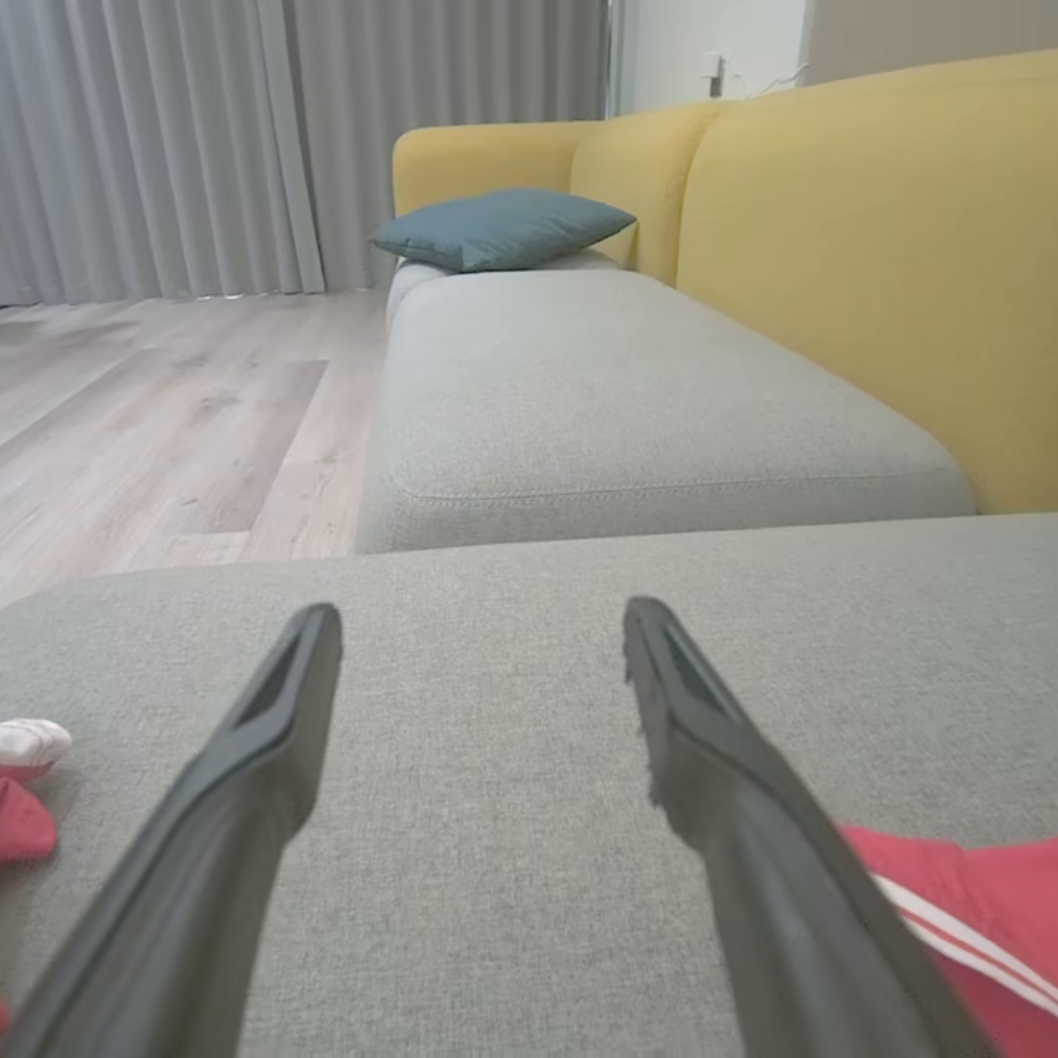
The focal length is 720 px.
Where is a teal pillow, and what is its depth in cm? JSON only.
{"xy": [509, 229], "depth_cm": 159.5}
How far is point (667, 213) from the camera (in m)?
1.562
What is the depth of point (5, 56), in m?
3.023
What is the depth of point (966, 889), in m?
0.195
